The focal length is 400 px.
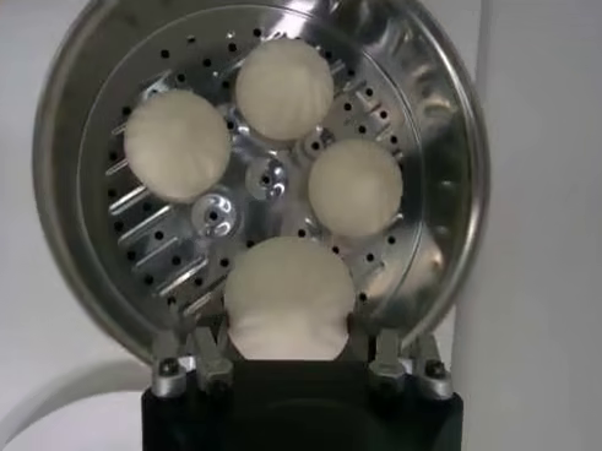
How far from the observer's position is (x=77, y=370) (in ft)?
1.316

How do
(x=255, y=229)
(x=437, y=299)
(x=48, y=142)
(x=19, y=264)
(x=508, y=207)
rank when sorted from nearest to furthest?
(x=48, y=142), (x=437, y=299), (x=255, y=229), (x=19, y=264), (x=508, y=207)

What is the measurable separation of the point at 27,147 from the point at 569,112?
668mm

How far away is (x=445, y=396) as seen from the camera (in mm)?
152

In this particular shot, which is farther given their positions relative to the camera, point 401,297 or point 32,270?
point 32,270

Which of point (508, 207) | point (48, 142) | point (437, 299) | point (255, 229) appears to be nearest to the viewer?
point (48, 142)

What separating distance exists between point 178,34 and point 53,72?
0.116 meters

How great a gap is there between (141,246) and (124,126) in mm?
92

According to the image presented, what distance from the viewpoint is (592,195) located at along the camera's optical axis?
1.832 feet

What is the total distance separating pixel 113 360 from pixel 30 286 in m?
0.117

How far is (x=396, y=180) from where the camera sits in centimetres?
31.5

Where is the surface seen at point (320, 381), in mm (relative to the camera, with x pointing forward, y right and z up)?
(157, 7, -61)

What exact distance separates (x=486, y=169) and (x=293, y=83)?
0.152 metres

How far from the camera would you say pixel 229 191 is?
314 mm

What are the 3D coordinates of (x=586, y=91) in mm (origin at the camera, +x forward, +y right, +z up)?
(572, 385, 182)

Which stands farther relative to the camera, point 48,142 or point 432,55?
point 432,55

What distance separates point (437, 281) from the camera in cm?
29.4

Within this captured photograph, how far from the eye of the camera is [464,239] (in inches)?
11.53

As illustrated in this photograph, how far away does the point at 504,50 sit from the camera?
558 millimetres

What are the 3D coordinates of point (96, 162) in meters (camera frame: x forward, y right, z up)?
(0.280, -0.149, 0.046)

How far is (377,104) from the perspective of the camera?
0.355 meters

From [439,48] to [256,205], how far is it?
0.578 ft
